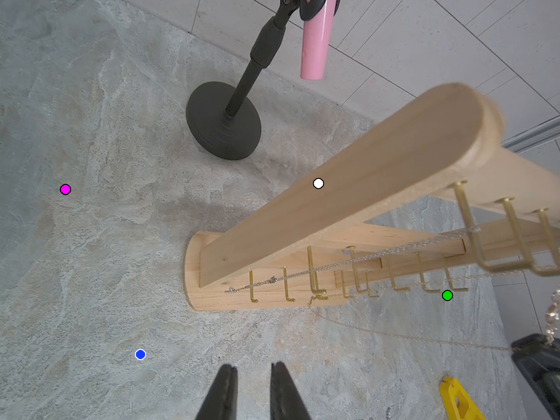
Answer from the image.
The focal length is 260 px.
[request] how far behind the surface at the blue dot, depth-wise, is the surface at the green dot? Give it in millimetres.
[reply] 309mm
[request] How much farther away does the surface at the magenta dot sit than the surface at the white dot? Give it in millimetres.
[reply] 119mm
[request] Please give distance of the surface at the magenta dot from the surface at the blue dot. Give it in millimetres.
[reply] 173mm
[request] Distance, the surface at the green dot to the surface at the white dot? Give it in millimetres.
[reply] 551mm
